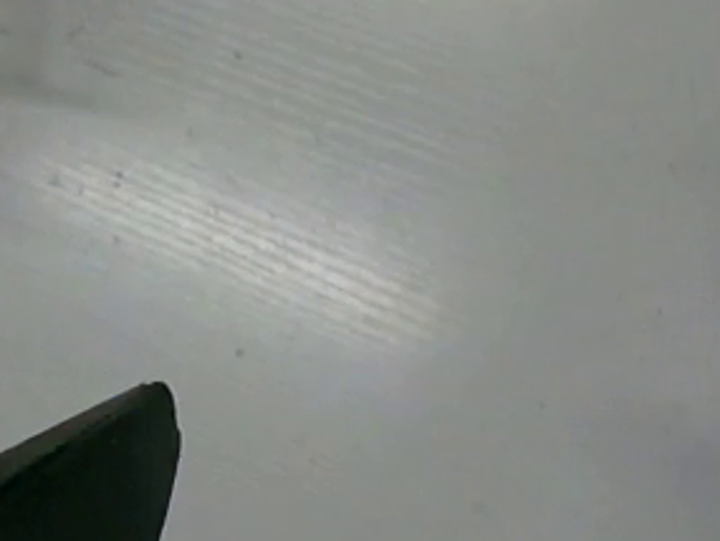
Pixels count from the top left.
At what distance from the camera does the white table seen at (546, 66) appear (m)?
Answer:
About 0.302 m.
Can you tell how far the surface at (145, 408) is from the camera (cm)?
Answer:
About 14.3 cm.
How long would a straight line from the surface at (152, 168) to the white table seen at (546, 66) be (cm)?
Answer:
About 14.2 cm.
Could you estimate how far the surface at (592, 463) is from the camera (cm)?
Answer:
About 31.3 cm.
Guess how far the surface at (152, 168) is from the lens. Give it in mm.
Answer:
About 356 mm.
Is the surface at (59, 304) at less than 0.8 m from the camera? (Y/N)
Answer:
Y.
